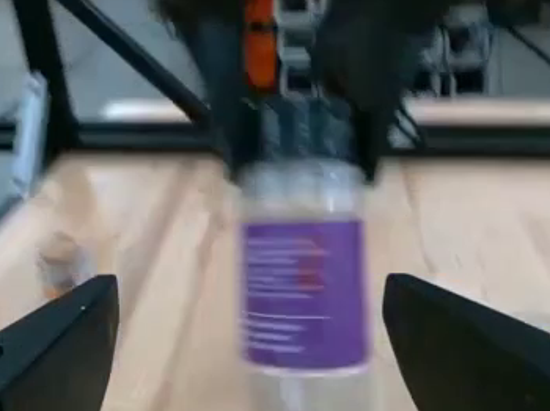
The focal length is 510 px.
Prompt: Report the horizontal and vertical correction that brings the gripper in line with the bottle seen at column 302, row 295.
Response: 2.3 cm to the right and 3.2 cm down in the gripper frame.

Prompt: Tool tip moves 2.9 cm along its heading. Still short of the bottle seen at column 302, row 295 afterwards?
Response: yes

